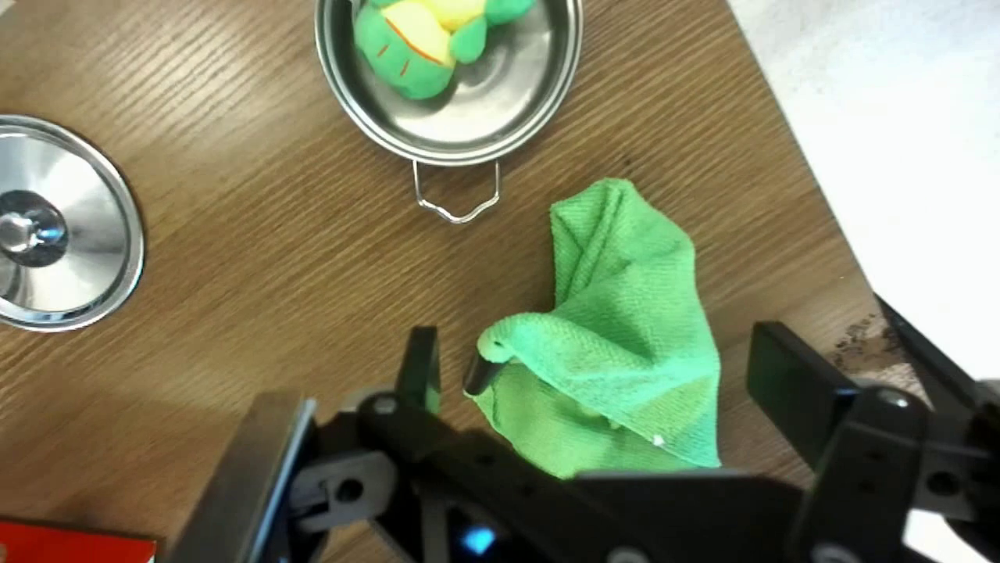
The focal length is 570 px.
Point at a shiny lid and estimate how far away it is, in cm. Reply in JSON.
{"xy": [86, 226], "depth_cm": 25.5}
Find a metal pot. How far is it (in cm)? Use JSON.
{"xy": [491, 102], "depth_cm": 24.8}
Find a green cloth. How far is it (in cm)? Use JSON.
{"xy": [625, 336], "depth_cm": 21.2}
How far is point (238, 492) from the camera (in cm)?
8.9
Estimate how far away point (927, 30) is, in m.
0.953
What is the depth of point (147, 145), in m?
0.250
